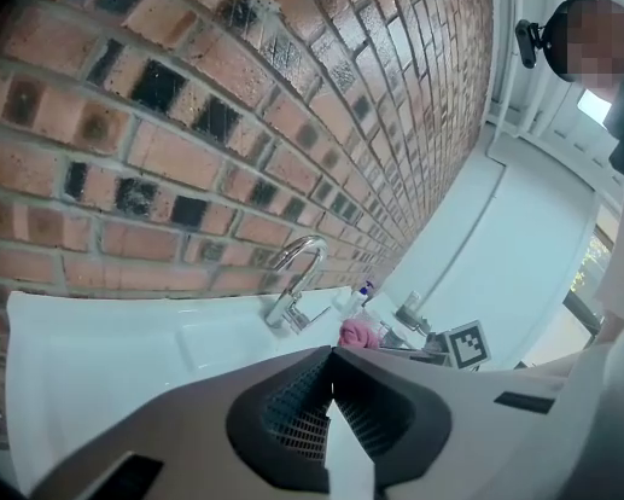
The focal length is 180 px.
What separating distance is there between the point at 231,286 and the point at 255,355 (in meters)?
0.15

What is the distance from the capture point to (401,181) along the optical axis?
59.3cm

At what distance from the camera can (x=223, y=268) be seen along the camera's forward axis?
1.081ft

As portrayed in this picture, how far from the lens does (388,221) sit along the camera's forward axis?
74.2 centimetres

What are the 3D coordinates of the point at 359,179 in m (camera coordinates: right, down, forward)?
(0.115, -0.179, 0.430)

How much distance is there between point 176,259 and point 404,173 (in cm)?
69.5

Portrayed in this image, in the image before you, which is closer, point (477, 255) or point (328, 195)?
point (328, 195)

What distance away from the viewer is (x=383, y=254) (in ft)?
3.25

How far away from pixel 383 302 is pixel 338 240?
2.921ft

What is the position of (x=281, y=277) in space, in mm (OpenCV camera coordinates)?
(-79, 71, 471)

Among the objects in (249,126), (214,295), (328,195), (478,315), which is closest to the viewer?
(249,126)

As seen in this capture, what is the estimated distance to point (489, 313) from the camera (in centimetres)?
102.4

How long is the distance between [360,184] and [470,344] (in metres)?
0.42

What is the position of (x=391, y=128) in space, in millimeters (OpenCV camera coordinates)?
(193, -309, 381)

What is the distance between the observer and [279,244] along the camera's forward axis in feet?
1.29

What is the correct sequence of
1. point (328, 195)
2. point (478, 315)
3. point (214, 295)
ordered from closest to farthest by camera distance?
point (214, 295), point (328, 195), point (478, 315)

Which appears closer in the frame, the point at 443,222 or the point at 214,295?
the point at 214,295

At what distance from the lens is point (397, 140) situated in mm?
430

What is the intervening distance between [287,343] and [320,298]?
0.824ft

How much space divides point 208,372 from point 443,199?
6.032ft

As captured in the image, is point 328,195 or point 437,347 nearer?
point 437,347

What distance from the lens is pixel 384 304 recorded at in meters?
1.20

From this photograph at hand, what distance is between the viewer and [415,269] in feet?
4.65
